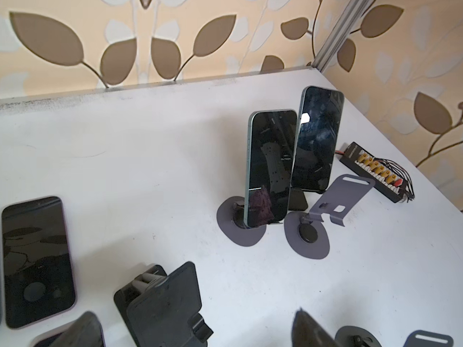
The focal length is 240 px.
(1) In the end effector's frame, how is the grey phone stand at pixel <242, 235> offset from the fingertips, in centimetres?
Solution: right: 7.3 cm / down: 15.2 cm / forward: 25.0 cm
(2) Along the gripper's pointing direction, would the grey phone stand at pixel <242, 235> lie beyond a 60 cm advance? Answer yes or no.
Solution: no
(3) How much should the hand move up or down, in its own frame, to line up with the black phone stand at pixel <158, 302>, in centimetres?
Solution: down: 9.0 cm
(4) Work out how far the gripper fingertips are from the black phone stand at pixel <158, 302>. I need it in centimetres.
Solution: ~12.6 cm
